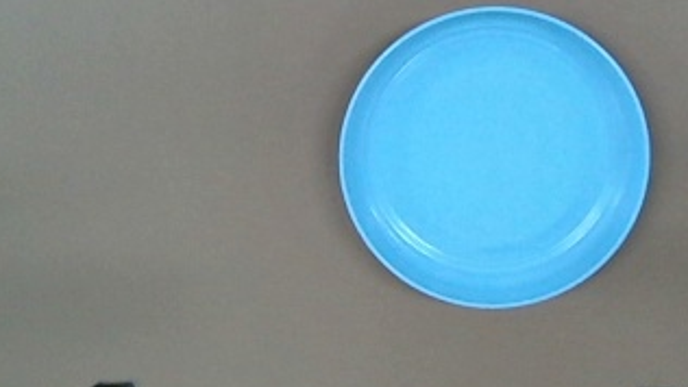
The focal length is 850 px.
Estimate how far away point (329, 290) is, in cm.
58.1
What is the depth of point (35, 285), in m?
0.582
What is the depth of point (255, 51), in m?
0.553
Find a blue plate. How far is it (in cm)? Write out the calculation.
Pixel: (495, 159)
Opposite edges: (340, 157), (649, 157)
Size in the image = 649 - 340 = 309 px
True size ~ 19.9 cm
Depth = focal length * true size / size in the image = 850 * 19.9 / 309 = 54.7 cm
